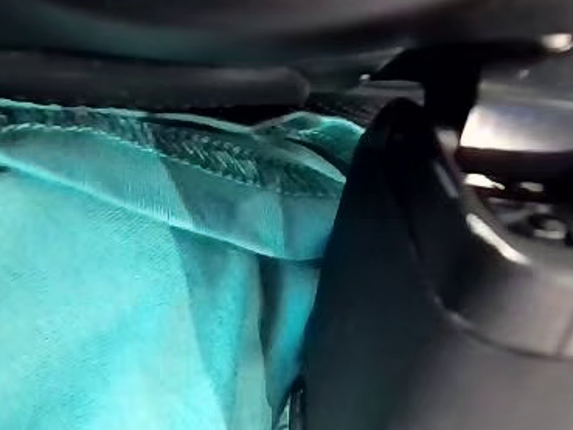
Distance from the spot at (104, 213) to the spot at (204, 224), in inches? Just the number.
0.6
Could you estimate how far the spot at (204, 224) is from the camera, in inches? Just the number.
3.0
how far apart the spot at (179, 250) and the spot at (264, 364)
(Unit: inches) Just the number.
1.1
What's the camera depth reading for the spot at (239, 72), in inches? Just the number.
2.3
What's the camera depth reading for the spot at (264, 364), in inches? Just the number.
3.4
